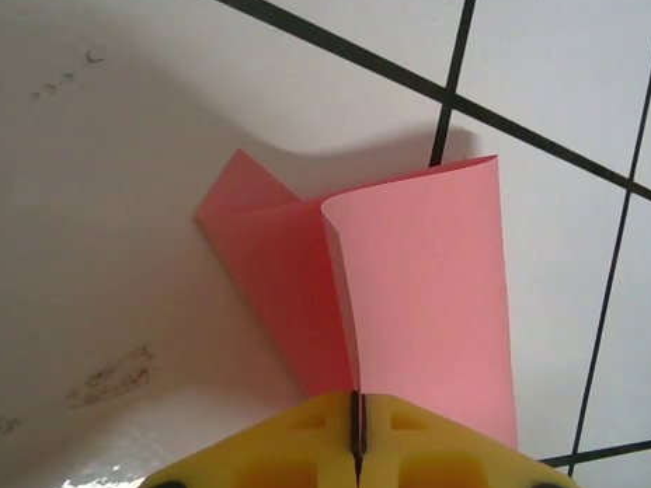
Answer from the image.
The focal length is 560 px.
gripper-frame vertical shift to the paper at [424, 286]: up: 0.5 cm
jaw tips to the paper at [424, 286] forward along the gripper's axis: 3.3 cm
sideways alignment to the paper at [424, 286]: right: 1.4 cm
